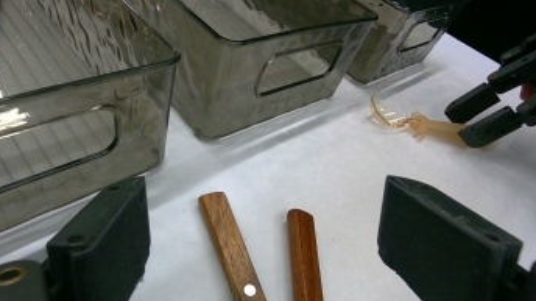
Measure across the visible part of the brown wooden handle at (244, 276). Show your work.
Actual size ~ 1.4 cm
Opposite edges: (229, 283), (255, 272)
Size in pixels = sqrt((255 - 229)**2 + (283 - 272)**2) = 28 px
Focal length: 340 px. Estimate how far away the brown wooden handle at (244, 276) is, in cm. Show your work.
Distance = focal length * actual size / size in pixels = 340 * 1.4 / 28 = 17.0 cm
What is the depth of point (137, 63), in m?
0.191
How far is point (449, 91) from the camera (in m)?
0.378
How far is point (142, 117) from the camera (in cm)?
16.6
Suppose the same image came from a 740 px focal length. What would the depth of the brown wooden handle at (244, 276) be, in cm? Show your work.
Distance = focal length * actual size / size in pixels = 740 * 1.4 / 28 = 37.0 cm
